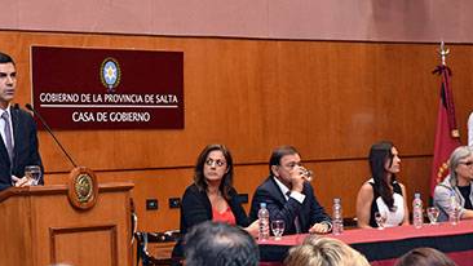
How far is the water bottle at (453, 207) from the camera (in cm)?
836.7
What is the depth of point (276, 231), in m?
7.24
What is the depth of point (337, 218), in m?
7.65
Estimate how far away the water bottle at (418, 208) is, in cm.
814.8
